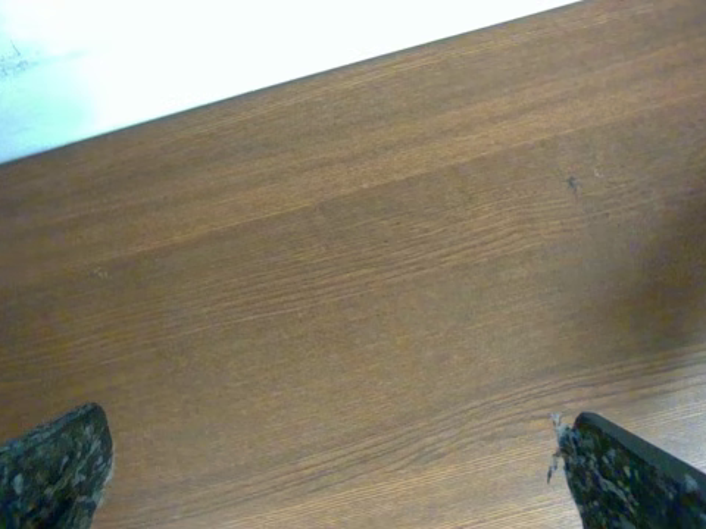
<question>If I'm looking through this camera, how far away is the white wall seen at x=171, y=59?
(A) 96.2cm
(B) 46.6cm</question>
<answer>(B)</answer>
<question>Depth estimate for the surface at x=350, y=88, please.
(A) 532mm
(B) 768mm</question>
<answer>(A)</answer>
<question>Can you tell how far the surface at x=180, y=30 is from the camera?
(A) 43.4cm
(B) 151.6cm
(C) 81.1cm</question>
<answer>(A)</answer>
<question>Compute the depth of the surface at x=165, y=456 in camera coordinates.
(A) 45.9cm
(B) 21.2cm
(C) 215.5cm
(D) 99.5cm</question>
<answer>(A)</answer>
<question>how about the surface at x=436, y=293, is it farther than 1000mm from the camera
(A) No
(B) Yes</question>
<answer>(A)</answer>
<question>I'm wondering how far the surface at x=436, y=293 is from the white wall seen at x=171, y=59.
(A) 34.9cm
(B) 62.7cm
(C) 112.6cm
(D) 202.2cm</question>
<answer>(A)</answer>
